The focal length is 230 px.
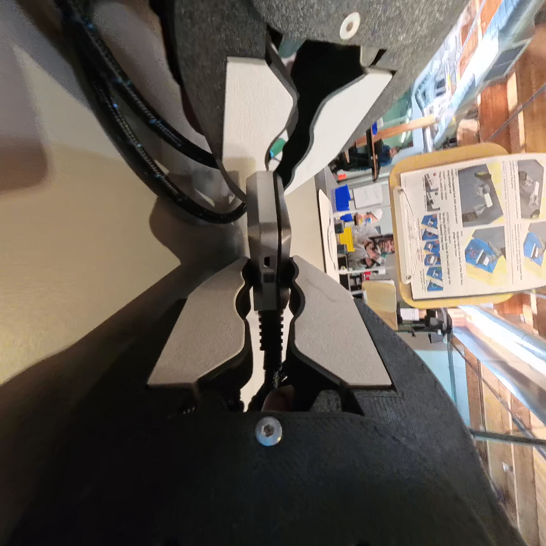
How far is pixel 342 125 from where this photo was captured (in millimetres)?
106

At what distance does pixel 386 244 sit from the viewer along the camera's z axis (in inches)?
82.13

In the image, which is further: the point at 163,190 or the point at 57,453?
the point at 163,190

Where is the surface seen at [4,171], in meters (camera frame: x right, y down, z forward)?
(-0.078, -0.030, 0.066)

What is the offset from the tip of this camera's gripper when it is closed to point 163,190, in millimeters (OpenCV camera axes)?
(-53, -32, -32)

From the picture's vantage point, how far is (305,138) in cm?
11.1

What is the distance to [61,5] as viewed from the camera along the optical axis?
0.254ft

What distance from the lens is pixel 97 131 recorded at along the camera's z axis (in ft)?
0.297

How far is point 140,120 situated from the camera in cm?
10.8

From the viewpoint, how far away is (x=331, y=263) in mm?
532

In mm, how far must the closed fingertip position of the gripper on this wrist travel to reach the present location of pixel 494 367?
5215

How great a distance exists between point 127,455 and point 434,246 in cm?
60.9

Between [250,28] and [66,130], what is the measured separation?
71 millimetres

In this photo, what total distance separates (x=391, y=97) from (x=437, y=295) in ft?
1.749

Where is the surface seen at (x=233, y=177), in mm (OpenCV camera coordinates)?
(-21, -49, 118)

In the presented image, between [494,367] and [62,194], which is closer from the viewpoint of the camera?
[62,194]

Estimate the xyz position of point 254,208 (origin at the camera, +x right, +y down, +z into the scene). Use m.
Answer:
(-0.008, -0.028, 0.098)

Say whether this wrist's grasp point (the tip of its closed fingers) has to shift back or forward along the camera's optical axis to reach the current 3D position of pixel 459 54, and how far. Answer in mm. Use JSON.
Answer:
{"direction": "forward", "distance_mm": 4224}

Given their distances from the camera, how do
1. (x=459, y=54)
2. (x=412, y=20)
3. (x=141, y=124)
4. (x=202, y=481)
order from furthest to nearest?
(x=459, y=54) → (x=141, y=124) → (x=412, y=20) → (x=202, y=481)

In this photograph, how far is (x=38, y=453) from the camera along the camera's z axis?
6.7 centimetres

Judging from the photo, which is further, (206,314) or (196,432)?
(206,314)

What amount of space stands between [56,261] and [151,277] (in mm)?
35

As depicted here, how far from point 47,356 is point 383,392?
100 mm

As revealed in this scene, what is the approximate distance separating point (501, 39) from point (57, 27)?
4837 millimetres

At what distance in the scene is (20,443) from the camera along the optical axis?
0.210ft

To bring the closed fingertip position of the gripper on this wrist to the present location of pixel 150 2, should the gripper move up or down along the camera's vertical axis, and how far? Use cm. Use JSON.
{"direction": "up", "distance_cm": 12.6}

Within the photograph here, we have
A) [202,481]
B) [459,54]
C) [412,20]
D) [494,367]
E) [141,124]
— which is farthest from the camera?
[459,54]
